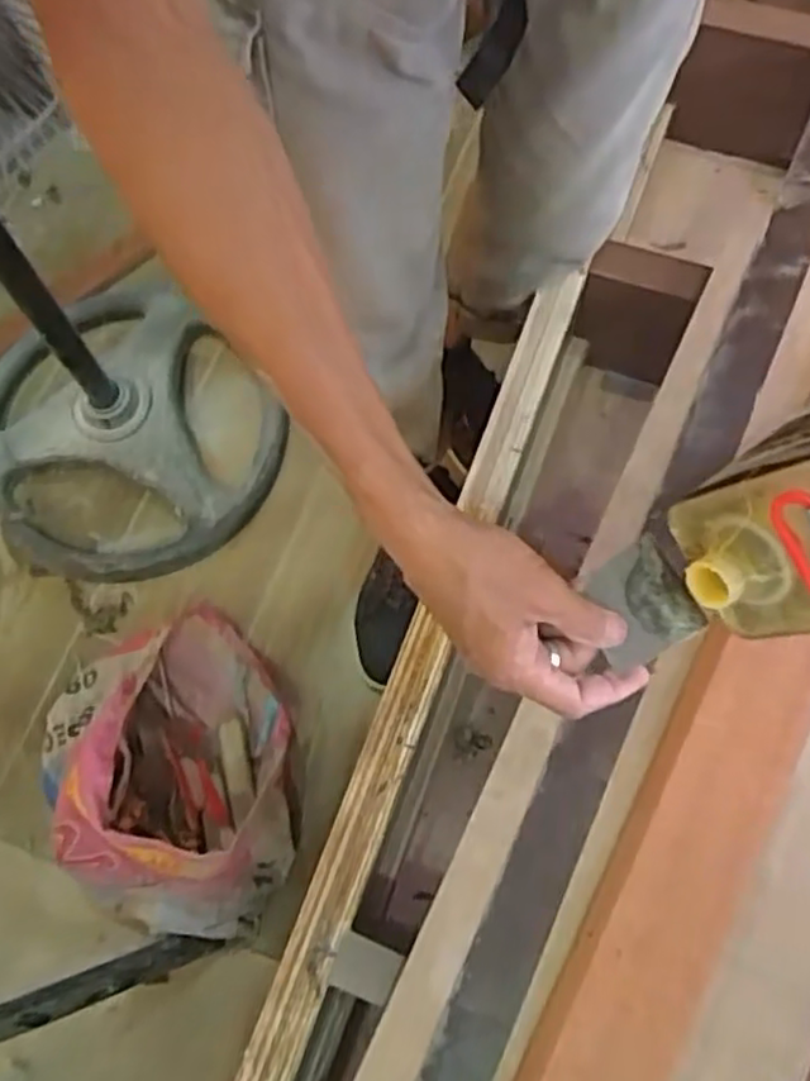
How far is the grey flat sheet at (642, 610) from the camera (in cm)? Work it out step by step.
Endpoints: (605, 561), (664, 652)
Real span ≈ 5.9 cm
Span in the image = √((664 - 605)² + (652 - 561)²) = 108 px
Focal length ≈ 840 px
Depth = focal length × real span / span in the image = 840 × 5.9 / 108 = 45.9 cm
